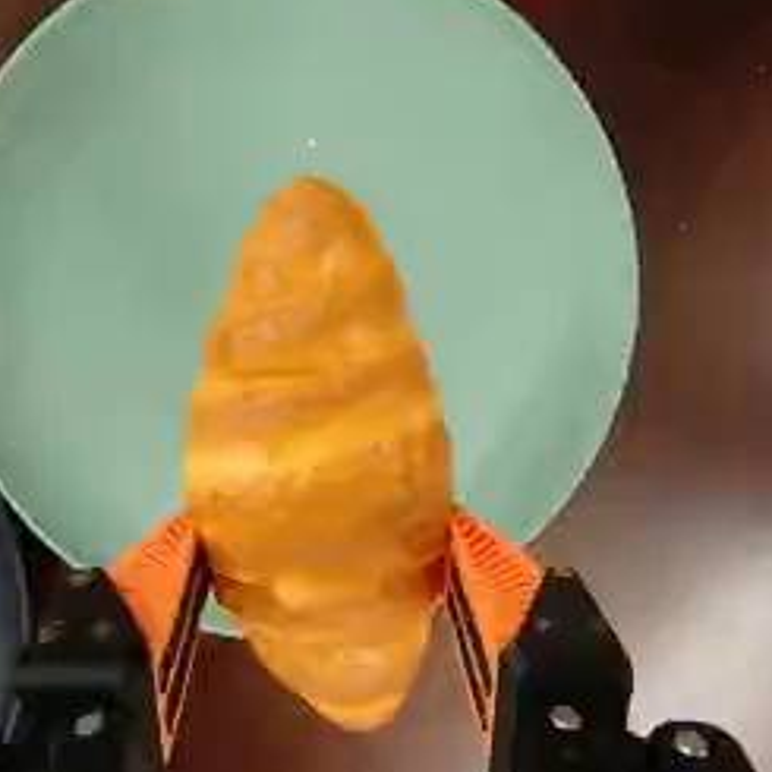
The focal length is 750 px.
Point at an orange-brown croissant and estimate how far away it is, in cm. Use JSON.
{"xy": [316, 436], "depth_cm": 15.8}
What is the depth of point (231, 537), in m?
0.17
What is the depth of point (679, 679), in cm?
32.1
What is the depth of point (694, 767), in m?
0.12
